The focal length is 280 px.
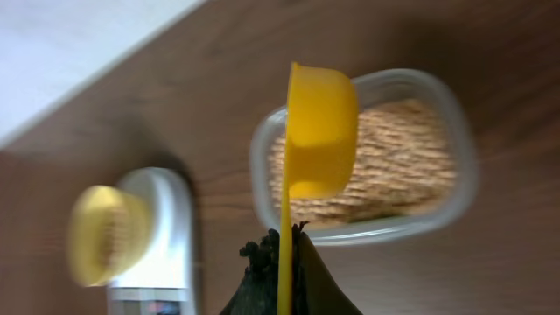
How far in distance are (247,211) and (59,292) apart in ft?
1.520

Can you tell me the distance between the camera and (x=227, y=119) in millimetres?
385

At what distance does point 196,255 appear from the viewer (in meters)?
0.361

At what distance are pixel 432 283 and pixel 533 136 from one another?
0.456 feet

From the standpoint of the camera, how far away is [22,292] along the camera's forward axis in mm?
606

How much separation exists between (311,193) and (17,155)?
3.218 feet

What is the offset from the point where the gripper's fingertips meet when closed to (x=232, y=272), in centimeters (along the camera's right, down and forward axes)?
(-5.3, 10.3, 24.0)

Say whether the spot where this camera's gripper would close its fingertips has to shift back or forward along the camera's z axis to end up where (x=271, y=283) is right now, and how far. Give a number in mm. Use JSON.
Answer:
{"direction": "back", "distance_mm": 26}

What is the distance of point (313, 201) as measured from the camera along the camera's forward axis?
23.9 cm

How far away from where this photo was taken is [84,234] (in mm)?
372

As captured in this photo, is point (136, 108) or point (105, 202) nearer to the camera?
point (105, 202)

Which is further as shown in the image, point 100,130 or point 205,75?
point 100,130

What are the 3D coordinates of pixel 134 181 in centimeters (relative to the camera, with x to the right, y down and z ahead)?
(-20.3, 3.6, 40.3)

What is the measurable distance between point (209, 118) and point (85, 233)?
22.4 centimetres

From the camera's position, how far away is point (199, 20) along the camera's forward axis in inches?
17.97

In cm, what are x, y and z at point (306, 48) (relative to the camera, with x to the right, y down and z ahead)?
(3.5, -12.9, 33.9)

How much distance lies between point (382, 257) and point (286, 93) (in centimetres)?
20.6

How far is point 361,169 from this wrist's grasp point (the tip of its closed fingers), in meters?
0.152

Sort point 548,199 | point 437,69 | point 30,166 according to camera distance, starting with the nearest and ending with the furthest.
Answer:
point 548,199 < point 437,69 < point 30,166

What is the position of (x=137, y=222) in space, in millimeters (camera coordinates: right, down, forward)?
(-164, 79, 333)

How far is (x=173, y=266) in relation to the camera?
0.354m

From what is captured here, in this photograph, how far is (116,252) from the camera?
0.376m

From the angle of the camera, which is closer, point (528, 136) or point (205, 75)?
point (528, 136)

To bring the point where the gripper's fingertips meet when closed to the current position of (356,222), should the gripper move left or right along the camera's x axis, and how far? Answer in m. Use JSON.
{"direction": "right", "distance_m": 0.062}

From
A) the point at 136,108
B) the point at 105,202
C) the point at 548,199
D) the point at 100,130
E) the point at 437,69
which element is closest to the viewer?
the point at 548,199

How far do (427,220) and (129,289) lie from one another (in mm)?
399

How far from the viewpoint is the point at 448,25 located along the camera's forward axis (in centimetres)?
26.3
